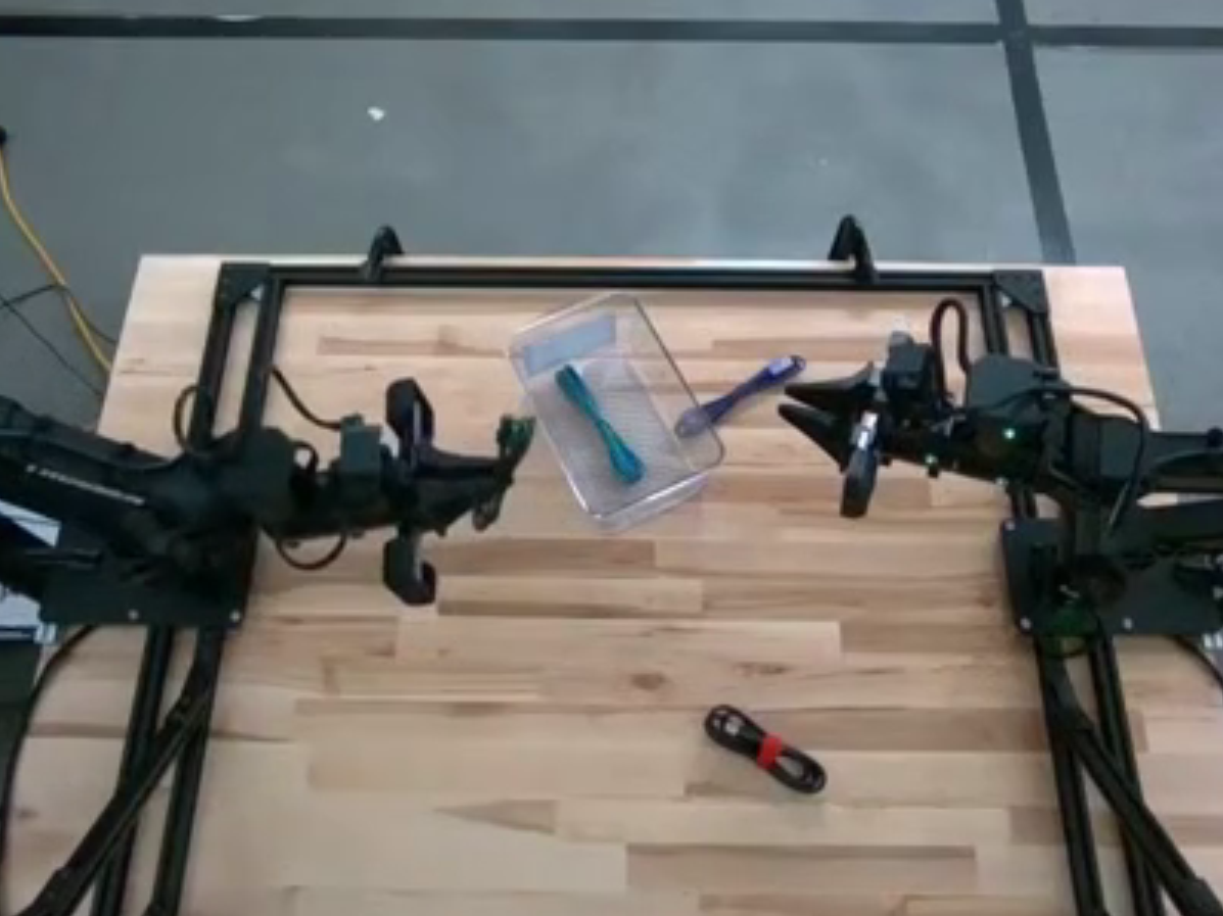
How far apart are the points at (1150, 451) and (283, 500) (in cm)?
68.0
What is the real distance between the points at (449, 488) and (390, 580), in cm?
8.9
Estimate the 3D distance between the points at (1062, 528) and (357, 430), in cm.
66.3
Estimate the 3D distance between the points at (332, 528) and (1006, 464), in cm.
55.3
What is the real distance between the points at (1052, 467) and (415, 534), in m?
0.505
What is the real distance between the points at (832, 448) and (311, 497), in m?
0.444
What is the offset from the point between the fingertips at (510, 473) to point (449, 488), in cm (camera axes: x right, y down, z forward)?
-4.8, 1.2, -1.4
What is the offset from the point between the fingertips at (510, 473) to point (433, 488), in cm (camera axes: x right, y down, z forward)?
-6.0, 1.1, -2.0
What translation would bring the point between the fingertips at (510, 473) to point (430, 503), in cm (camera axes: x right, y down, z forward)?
-6.2, 2.4, -2.3
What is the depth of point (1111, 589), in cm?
92.1
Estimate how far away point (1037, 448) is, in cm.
76.6
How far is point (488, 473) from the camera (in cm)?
80.0
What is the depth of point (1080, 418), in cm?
79.4
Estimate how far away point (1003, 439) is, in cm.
75.2
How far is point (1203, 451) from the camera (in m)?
0.754
